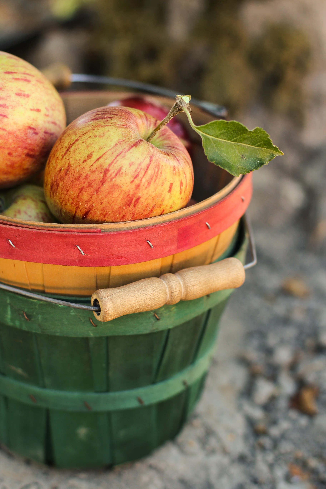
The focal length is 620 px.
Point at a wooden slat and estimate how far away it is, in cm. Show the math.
Position in the image: (69, 279)
Opposite edges: (44, 277), (96, 281)
Size in the image = sqrt((96 - 44)**2 + (281 - 277)**2) = 52 px
Physical size ~ 2.6 cm
Distance from the camera = focal length * physical size / size in the image = 620 * 2.6 / 52 = 31.0 cm
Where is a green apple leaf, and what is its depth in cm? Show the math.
Position in the image: (235, 146)
Opposite edges: (190, 125), (281, 154)
Size in the image = sqrt((281 - 190)**2 + (154 - 125)**2) = 96 px
Physical size ~ 4.7 cm
Distance from the camera = focal length * physical size / size in the image = 620 * 4.7 / 96 = 30.4 cm
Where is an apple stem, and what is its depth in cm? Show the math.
Position in the image: (173, 112)
Opposite edges: (146, 140), (189, 95)
Size in the image = sqrt((189 - 146)**2 + (140 - 95)**2) = 62 px
Physical size ~ 3.0 cm
Distance from the camera = focal length * physical size / size in the image = 620 * 3.0 / 62 = 30.0 cm
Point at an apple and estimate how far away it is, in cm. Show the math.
Position in the image: (116, 168)
Opposite edges: (45, 174), (190, 164)
Size in the image = sqrt((190 - 45)**2 + (174 - 164)**2) = 145 px
Physical size ~ 7.2 cm
Distance from the camera = focal length * physical size / size in the image = 620 * 7.2 / 145 = 30.8 cm
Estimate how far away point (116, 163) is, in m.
0.299
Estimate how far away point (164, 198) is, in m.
0.308
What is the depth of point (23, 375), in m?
0.347
